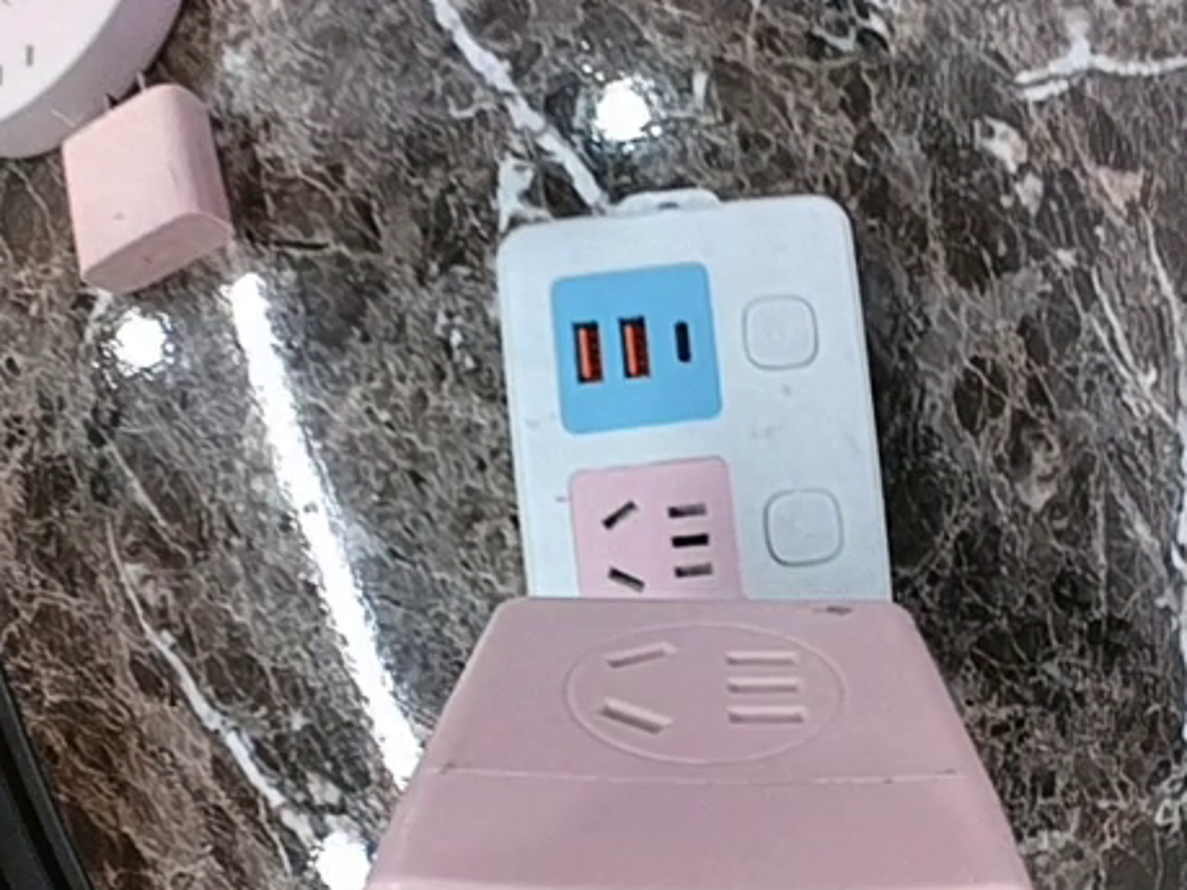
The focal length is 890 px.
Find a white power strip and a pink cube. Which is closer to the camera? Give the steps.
White power strip: at (684, 329), depth ≈ 18.5 cm
Pink cube: at (702, 878), depth ≈ 6.7 cm
Compare the depths: 6.7 < 18.5
Closer to the camera: pink cube
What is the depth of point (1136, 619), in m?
0.22
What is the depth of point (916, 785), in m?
0.08
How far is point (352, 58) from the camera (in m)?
0.21
